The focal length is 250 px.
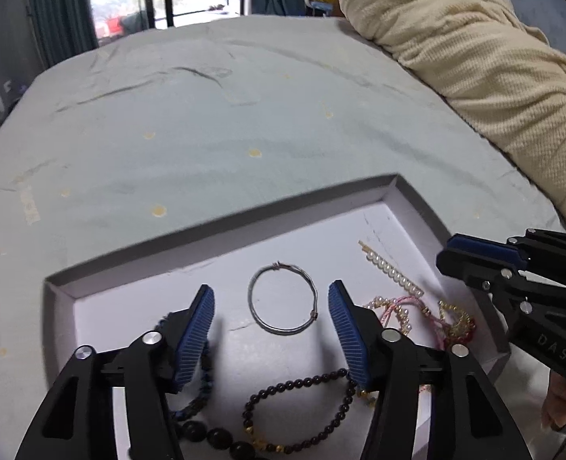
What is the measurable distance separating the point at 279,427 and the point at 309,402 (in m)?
0.02

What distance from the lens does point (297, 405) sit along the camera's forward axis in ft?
0.40

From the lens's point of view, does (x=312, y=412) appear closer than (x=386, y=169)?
Yes

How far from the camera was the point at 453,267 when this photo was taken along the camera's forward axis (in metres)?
0.12

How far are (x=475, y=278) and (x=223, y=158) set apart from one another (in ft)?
0.74

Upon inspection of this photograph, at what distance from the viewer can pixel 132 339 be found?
0.422 ft

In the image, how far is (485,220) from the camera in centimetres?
22.7

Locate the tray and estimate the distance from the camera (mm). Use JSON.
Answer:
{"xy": [208, 229], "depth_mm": 151}

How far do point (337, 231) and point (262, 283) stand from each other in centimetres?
7.4

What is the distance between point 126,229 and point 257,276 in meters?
0.11

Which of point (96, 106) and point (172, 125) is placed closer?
point (172, 125)

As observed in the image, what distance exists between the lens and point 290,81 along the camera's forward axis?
1.098 ft

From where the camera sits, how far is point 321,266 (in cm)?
17.7

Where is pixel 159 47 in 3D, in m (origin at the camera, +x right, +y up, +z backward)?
(-0.294, 0.443, -0.427)

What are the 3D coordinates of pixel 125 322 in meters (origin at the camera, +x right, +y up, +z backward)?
(-0.104, -0.062, -0.134)

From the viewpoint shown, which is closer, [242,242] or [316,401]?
[316,401]

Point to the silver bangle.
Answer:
[283, 298]

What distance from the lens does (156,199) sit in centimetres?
19.3

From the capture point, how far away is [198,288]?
0.512 feet
